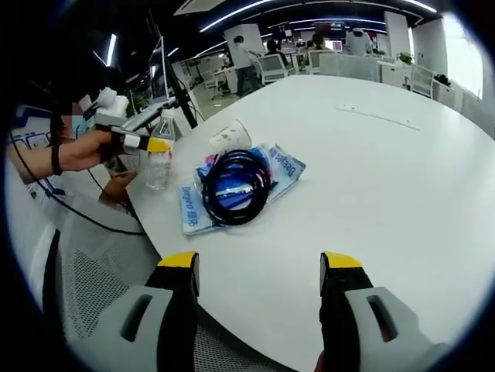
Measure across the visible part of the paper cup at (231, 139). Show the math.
Actual size ≈ 7.9 cm
Endpoints: (213, 149), (247, 132)
Apparent size = √((247 − 213)² + (149 − 132)²) = 38 px
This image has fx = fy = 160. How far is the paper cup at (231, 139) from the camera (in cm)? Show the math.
Distance = focal length × actual size ÷ apparent size = 160 × 7.9 ÷ 38 = 33.3 cm
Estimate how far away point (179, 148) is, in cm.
48.6
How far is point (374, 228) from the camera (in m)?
0.167
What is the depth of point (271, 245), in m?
0.196
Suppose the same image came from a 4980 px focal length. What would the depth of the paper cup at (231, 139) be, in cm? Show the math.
Distance = focal length × actual size ÷ apparent size = 4980 × 7.9 ÷ 38 = 1035.3 cm
